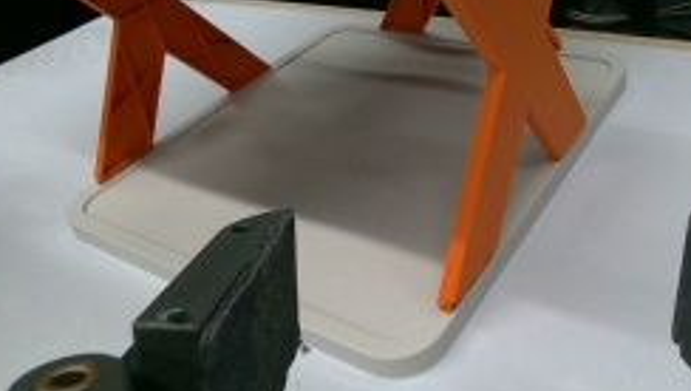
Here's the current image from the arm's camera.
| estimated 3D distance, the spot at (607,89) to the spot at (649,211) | 4.0 in |
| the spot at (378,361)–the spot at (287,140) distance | 7.1 in |
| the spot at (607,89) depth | 13.5 in |
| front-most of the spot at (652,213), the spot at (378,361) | the spot at (378,361) |
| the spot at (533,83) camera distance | 9.6 in |
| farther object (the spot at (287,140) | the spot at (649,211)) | the spot at (287,140) |
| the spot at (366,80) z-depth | 16.4 in |
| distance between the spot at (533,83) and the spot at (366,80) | 7.3 in |
